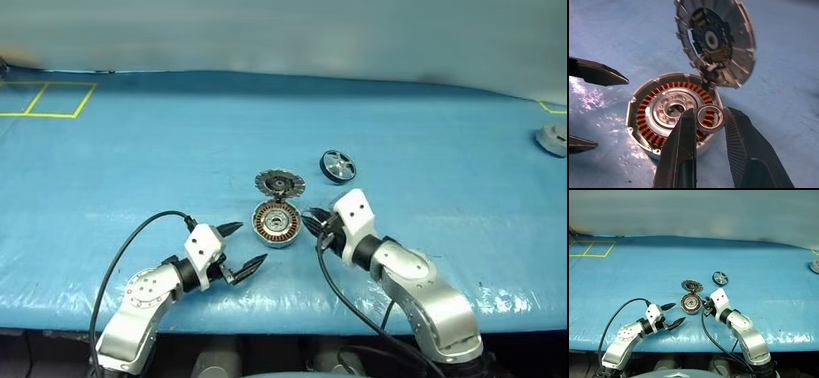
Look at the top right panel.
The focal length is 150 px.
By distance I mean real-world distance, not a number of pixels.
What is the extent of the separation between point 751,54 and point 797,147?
0.122 m

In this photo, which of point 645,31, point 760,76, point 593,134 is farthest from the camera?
point 645,31

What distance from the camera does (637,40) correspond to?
293 millimetres

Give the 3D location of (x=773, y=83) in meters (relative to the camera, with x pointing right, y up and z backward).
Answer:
(0.109, 0.015, -0.206)

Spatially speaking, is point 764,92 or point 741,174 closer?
point 741,174

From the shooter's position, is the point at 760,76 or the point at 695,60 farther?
the point at 760,76

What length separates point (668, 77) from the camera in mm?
180

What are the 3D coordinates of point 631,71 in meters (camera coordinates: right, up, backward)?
(-0.096, 0.036, -0.242)

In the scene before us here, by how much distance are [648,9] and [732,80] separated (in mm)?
331

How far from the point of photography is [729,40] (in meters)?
0.115

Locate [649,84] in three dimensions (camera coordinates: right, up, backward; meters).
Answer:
(-0.049, 0.011, -0.176)

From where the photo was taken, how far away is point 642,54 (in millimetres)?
265

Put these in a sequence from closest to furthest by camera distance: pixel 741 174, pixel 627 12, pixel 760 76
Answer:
1. pixel 741 174
2. pixel 760 76
3. pixel 627 12

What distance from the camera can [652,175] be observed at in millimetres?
150

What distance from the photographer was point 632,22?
0.337 metres

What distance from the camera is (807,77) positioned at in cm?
21.0

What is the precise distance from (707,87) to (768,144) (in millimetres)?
107

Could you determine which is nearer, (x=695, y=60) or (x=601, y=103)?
(x=695, y=60)

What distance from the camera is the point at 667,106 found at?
0.540 feet

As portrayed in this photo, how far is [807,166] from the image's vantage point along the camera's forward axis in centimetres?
14.9

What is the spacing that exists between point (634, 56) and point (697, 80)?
14.3cm

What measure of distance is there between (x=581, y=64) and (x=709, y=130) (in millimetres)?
154

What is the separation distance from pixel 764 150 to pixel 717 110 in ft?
0.170
